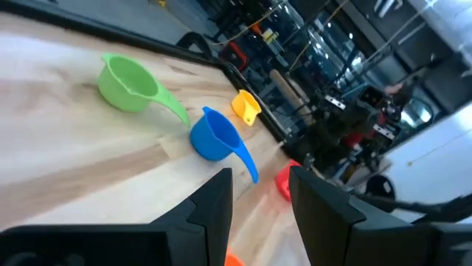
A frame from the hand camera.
(1) Which way would a fan aimed from the blue cup at <215, 139> at the green measuring cup at <119, 81> push the air, right or left as seen by the camera?
Solution: left
(2) Asked which side of the blue cup at <215, 139> the green measuring cup at <119, 81> is on, which answer would be the truth, left or right?
Solution: left
